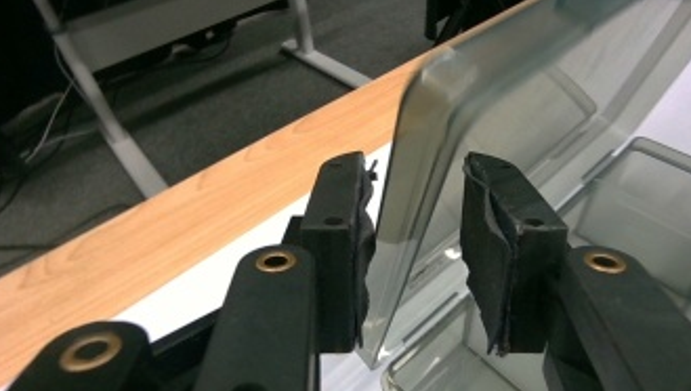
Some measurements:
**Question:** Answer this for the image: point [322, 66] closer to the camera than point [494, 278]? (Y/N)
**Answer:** N

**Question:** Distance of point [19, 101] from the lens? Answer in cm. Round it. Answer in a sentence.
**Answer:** It's about 161 cm away.

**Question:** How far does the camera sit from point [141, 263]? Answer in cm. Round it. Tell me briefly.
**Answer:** About 30 cm.

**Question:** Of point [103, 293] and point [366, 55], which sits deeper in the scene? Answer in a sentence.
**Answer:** I think point [366, 55].

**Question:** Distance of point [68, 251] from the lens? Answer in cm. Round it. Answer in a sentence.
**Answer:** Point [68, 251] sits about 32 cm away.

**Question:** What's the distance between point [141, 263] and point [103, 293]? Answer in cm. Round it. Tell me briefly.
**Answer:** About 3 cm apart.

